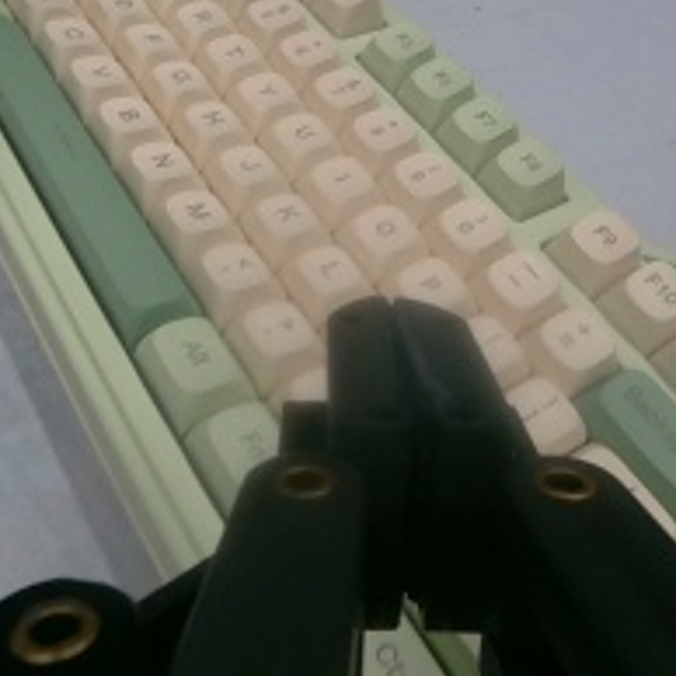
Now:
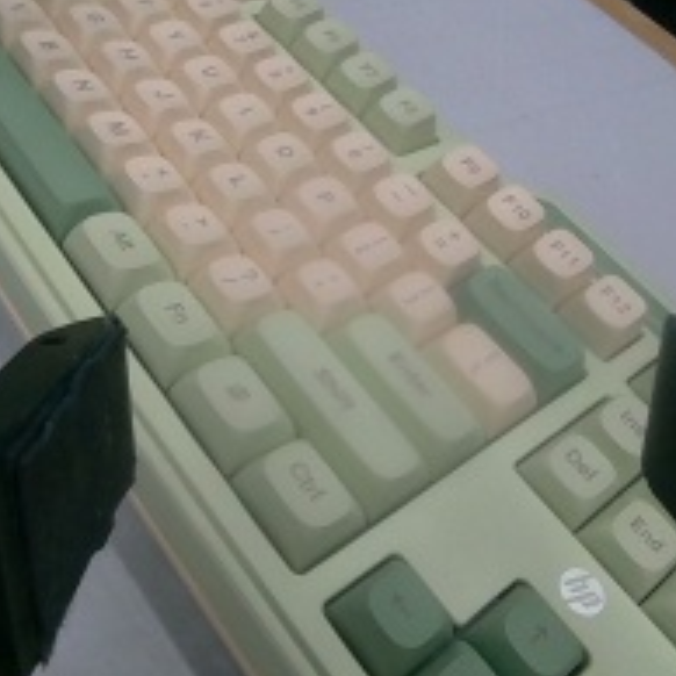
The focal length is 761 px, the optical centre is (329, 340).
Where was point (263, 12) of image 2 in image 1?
[366, 52]
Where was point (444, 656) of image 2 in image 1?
out of view
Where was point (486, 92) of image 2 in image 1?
[626, 113]
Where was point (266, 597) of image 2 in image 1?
out of view
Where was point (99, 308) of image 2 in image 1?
[171, 437]
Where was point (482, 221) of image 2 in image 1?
[619, 303]
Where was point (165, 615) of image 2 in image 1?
out of view
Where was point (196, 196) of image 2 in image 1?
[283, 291]
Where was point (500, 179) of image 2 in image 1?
[641, 251]
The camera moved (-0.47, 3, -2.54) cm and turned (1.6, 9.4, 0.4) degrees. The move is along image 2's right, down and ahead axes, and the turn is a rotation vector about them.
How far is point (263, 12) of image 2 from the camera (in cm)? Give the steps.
In image 1: (366, 52)
Lens distortion: small
With the camera's turn undone = (366, 52) rotated by (-1.6, -9.4, -0.4) degrees = (239, 75)
Shift in y = 75 - 12 = 63 px
Pixels from centre = 75 - 340 = -265 px
Depth = (focal length * move down - pixels from centre * move ahead) / shift = (761 * 3 - (-265) * (-2.54)) / 63 = (2283 - 673.1) / 63 = 1609.9 / 63 = 25.6 cm
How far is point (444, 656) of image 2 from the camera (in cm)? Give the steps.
In image 1: out of view, so can't triangulate
Depth by eye ~ 13.6 cm
